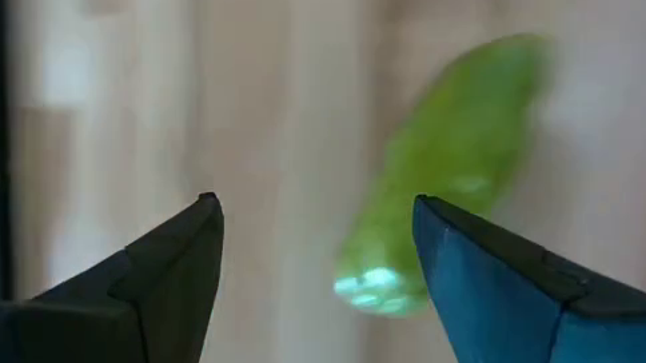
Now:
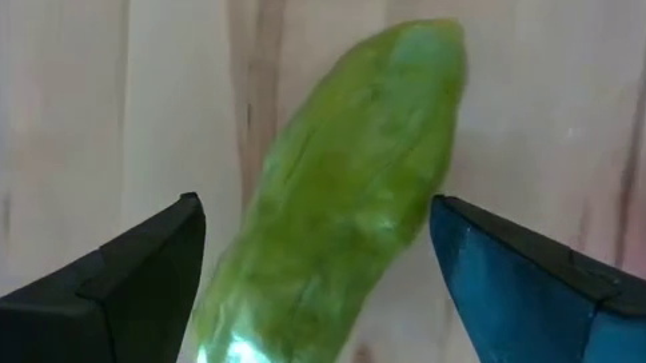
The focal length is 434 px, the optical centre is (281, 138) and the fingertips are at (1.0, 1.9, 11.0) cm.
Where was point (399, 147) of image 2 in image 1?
[483, 134]
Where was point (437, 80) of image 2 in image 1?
[516, 84]
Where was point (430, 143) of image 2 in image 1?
[508, 131]
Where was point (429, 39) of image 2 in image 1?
[515, 51]
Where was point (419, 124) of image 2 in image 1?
[500, 118]
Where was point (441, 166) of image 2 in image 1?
[517, 148]
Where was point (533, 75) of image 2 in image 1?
[613, 77]
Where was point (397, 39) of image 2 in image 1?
[488, 52]
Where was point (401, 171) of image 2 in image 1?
[489, 153]
